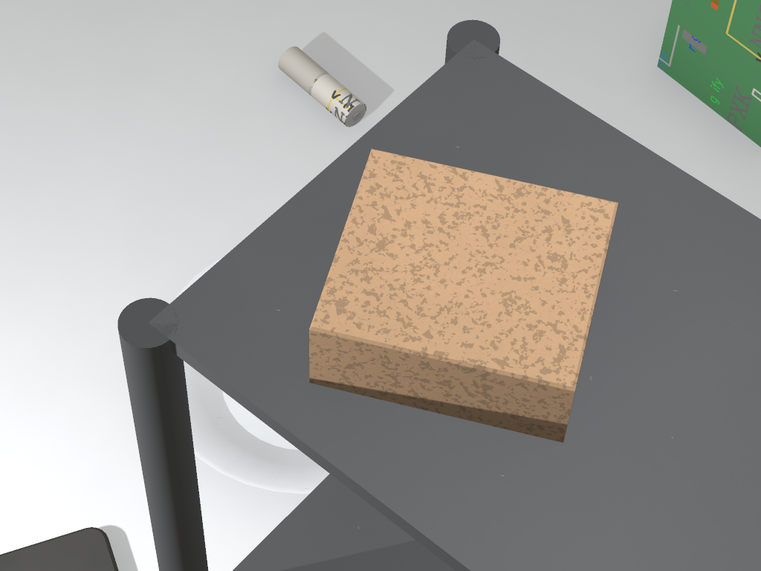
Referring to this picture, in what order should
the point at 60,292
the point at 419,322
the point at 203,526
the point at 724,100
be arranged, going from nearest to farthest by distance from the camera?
1. the point at 419,322
2. the point at 203,526
3. the point at 60,292
4. the point at 724,100

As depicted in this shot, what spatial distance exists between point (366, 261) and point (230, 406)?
48.9cm

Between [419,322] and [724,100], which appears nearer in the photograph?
[419,322]

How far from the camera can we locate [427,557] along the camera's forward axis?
69.4cm

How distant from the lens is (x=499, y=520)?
479 millimetres

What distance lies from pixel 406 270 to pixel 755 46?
0.61m

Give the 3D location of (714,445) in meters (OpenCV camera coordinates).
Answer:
(0.095, 0.046, 0.495)

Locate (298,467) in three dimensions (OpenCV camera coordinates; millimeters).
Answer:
(-45, 99, 940)

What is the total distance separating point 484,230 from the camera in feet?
1.64

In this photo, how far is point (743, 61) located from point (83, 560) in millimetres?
496

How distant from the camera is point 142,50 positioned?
113.0 cm

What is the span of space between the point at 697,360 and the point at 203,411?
0.49 m

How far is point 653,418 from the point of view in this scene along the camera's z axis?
49.9 centimetres

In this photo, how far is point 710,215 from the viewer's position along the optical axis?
1.783 ft

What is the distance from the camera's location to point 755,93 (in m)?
1.07

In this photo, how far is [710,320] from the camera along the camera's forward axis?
52.0cm

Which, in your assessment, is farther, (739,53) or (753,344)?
(739,53)
